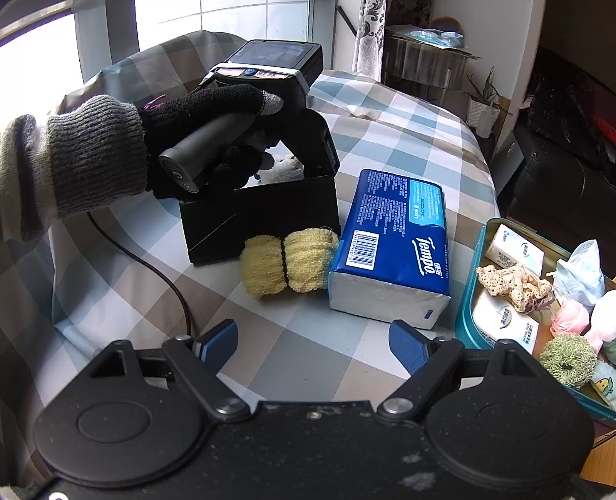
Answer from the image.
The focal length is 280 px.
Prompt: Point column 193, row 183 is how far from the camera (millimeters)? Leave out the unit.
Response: 177

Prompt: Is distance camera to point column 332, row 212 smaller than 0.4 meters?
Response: yes

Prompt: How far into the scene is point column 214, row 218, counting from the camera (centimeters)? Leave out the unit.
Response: 26.7

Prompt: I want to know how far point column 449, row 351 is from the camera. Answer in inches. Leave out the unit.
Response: 3.1

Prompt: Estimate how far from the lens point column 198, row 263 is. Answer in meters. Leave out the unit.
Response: 0.277

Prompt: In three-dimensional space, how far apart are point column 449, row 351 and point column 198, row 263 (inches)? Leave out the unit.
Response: 10.1

